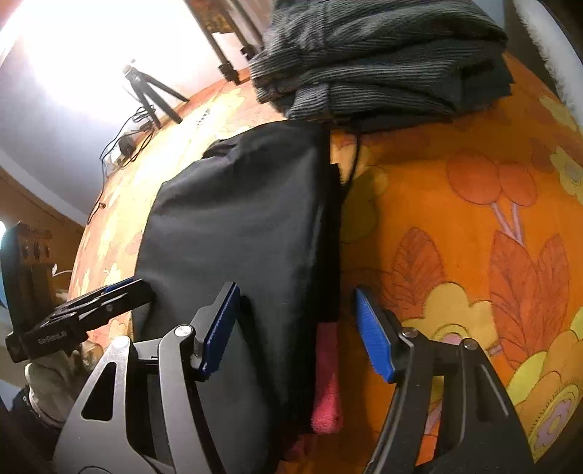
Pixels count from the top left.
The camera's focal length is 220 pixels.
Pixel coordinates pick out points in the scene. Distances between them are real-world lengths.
the point at <170, 76> ↔ the point at <451, 186> distance: 0.63 metres
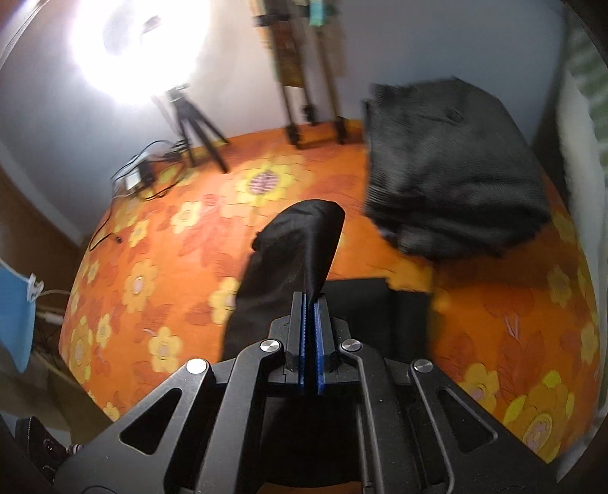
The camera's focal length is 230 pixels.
the point at <263, 117> ↔ the point at <137, 87> distance: 0.34 metres
